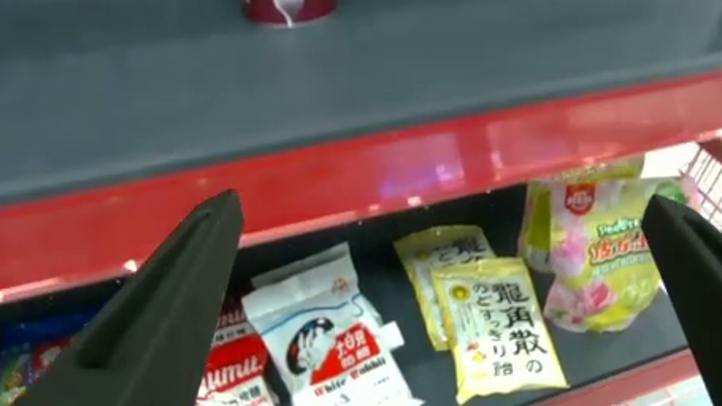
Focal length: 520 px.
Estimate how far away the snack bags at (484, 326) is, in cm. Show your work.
Actual size ≈ 12.6 cm
Edge pixels: (447, 334), (542, 315)
Size in pixels = √((542 − 447)² + (334 − 315)²) = 97 px
Depth = focal length × actual size ÷ size in pixels = 520 × 12.6 ÷ 97 = 67.5 cm
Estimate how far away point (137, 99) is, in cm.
28.5
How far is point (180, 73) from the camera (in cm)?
30.6
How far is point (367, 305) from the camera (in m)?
0.641
